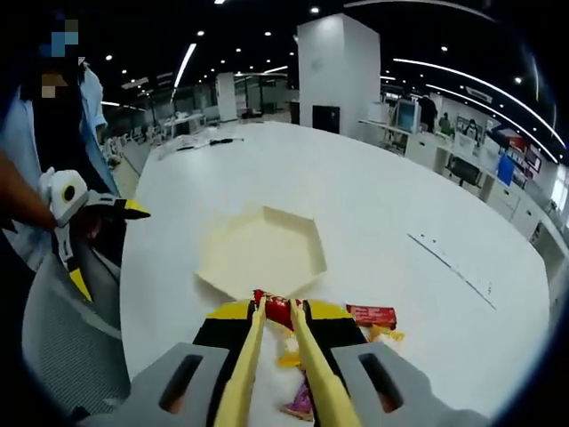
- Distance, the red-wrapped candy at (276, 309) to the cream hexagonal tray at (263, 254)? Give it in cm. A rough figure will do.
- Best guess: 20 centimeters.
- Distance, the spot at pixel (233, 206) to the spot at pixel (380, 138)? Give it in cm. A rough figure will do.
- Best guess: 302 centimeters.
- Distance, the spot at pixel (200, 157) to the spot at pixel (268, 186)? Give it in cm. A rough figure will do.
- Best guess: 50 centimeters.
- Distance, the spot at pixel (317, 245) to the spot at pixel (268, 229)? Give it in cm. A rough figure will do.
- Best guess: 11 centimeters.
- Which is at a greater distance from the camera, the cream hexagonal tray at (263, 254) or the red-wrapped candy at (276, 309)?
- I think the cream hexagonal tray.
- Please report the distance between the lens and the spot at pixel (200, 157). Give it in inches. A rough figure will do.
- Somewhere near 32 inches.
